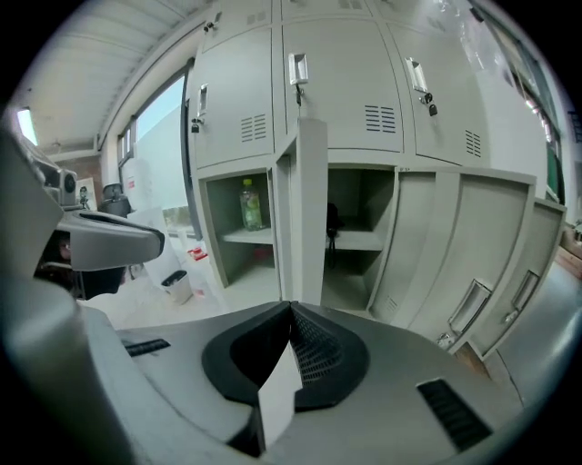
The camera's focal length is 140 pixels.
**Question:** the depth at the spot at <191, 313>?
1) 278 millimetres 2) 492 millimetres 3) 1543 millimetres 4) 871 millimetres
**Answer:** 4)

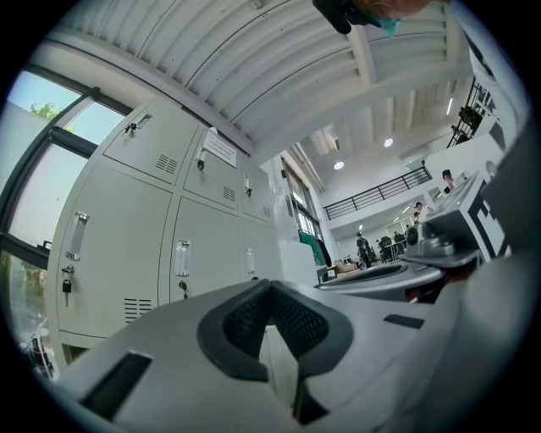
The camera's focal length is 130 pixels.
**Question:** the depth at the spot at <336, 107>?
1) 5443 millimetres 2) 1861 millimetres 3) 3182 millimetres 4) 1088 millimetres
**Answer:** 4)

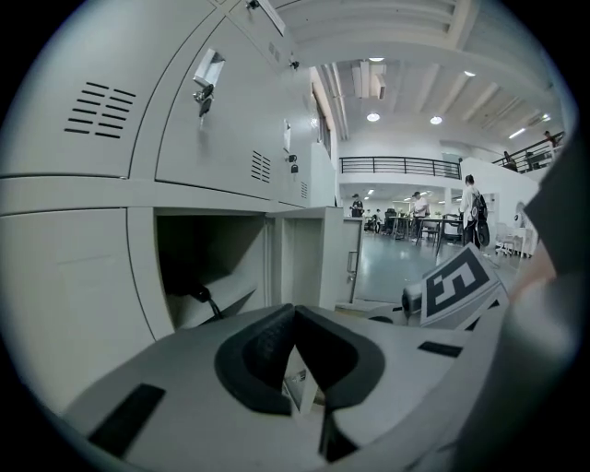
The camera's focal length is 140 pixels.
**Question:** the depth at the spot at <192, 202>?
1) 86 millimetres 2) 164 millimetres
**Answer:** 2)

